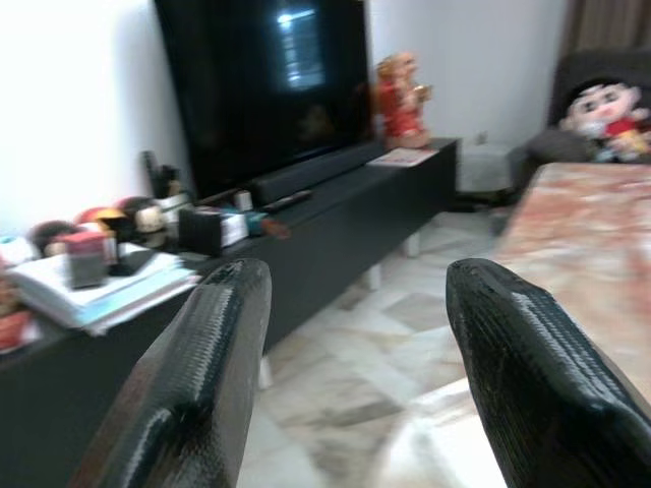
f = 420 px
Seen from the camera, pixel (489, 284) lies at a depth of 8.1 cm.
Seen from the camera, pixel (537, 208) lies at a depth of 64.4 cm.
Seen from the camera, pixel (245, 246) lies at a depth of 101.5 cm.
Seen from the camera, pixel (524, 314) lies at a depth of 6.9 cm.
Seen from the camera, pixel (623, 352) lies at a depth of 32.1 cm.
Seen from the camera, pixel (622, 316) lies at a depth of 36.3 cm.
